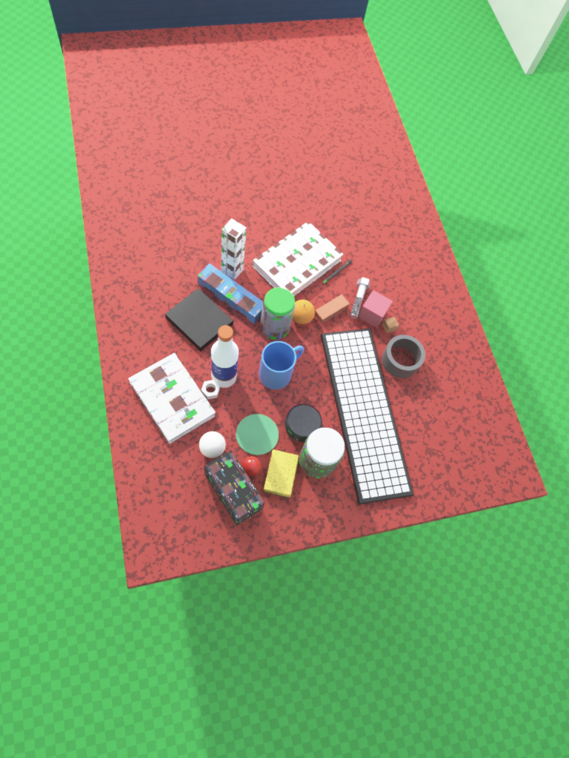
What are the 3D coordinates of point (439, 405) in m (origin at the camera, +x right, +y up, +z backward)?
(0.383, -0.065, -1.472)

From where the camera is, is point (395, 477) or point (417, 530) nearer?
point (395, 477)

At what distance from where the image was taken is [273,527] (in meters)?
1.312

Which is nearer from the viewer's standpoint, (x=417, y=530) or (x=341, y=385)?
(x=341, y=385)

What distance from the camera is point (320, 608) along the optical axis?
6.627 ft

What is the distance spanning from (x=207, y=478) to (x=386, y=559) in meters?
1.033

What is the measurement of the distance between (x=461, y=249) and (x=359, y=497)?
1.705 meters

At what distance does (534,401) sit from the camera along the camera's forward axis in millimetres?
2420

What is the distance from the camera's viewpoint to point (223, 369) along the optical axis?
1333mm

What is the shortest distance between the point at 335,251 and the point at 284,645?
1.282 m

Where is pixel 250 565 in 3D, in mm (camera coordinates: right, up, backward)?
(-119, -644, -2051)

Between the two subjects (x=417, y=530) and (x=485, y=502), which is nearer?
(x=485, y=502)

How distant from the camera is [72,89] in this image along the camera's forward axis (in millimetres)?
1751

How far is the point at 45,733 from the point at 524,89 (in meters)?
3.544

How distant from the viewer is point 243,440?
54.31 inches

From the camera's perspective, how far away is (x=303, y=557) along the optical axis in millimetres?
2080

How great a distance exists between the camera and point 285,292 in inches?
55.03

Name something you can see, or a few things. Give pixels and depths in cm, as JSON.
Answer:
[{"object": "book", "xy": [172, 397], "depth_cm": 137.9}, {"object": "mug", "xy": [278, 361], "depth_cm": 146.8}]
